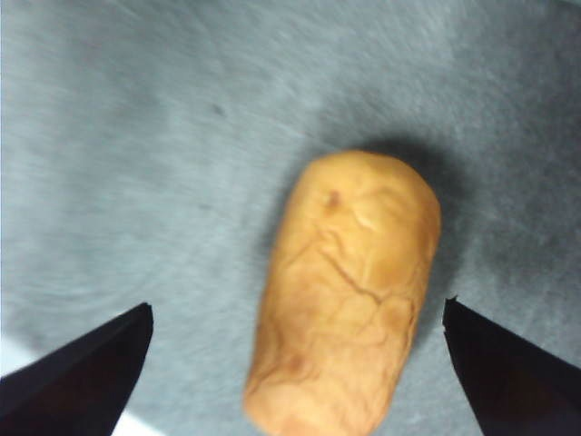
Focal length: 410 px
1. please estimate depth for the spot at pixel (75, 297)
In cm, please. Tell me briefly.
About 19 cm.
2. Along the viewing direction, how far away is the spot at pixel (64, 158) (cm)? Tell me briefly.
Roughly 19 cm.
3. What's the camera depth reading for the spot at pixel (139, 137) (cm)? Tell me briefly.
It's about 18 cm away.
